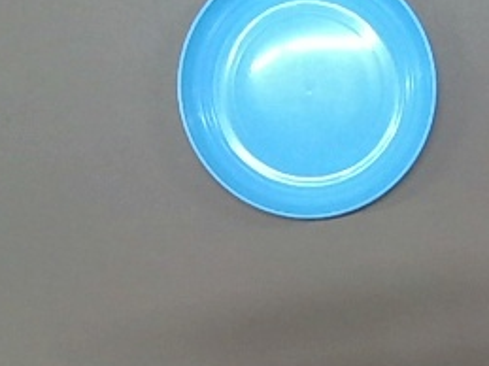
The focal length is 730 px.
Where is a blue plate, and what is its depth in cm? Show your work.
Pixel: (306, 68)
Opposite edges: (180, 86), (435, 86)
Size in the image = 435 - 180 = 255 px
Real size ≈ 19.5 cm
Distance from the camera = focal length * real size / size in the image = 730 * 19.5 / 255 = 55.8 cm
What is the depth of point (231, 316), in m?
0.612
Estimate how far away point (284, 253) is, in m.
0.603
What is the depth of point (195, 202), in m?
0.596
